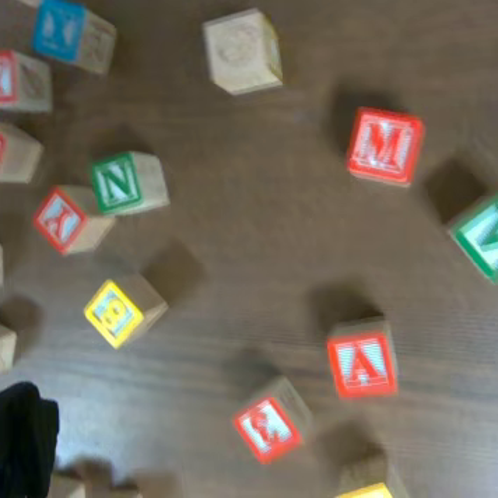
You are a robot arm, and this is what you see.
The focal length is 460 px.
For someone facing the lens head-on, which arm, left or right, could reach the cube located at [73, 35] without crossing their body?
right
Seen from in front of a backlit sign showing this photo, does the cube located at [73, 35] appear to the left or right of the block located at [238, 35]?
left
